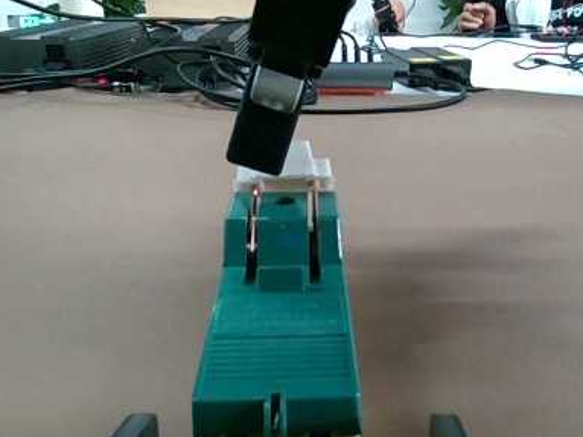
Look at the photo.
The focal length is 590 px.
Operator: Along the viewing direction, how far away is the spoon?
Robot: I'd need a view that shows the spoon, and this one doesn't.
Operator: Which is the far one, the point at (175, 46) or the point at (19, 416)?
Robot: Probably the point at (175, 46).
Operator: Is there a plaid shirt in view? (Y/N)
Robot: N
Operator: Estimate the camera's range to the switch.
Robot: I'd estimate 16.4cm.
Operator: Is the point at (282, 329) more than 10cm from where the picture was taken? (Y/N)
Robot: Y
